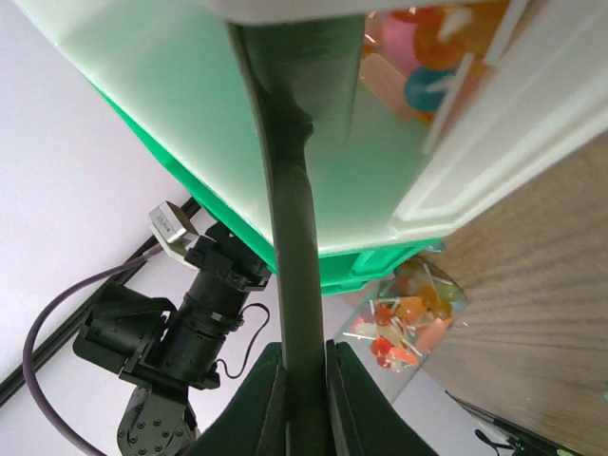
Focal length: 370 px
distance camera the surface at [118, 381] The range from the camera to the surface at [118, 381] is 82.4 centimeters.
How far away does the surface at [282, 210] sit from the point where this was shot? The scene depth at the surface at [282, 210] is 8.4 centimeters.
What depth would a depth sensor at the camera report for the surface at [79, 315]? From the viewpoint of this photo, the surface at [79, 315] is 84.8 centimeters away.
At what distance from the camera does the surface at [153, 292] appear? In camera coordinates, the surface at [153, 292] has a depth of 88.6 centimeters.
What's the camera depth reading for the surface at [197, 283]? The z-distance from the camera to the surface at [197, 283] is 36.5 centimeters.
How long would a straight line from the surface at [79, 315] to the surface at [282, 210] be? From the surface at [79, 315] to the surface at [282, 210] it is 94.1 centimeters.
